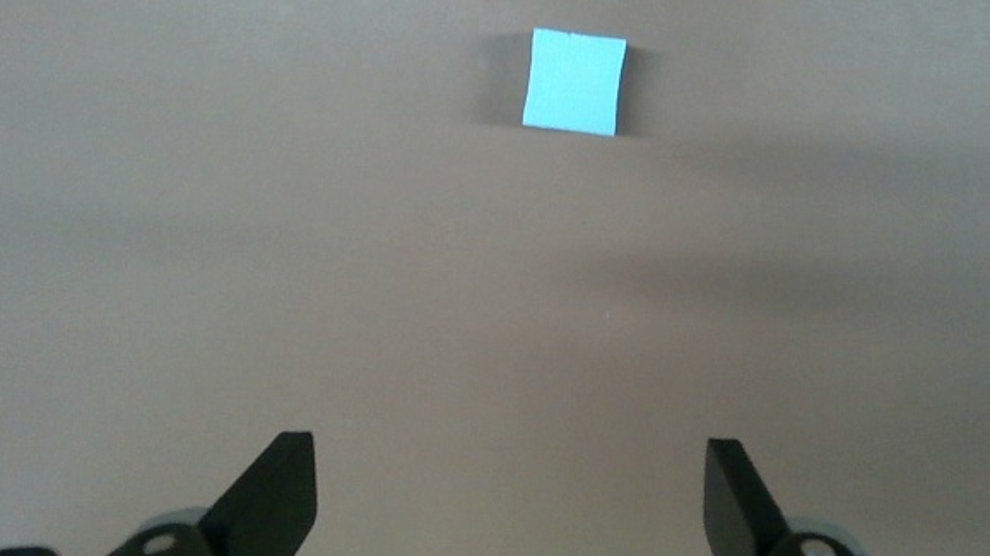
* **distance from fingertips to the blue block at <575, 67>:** 303 millimeters
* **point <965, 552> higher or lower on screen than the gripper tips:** lower
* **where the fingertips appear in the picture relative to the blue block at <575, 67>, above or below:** below
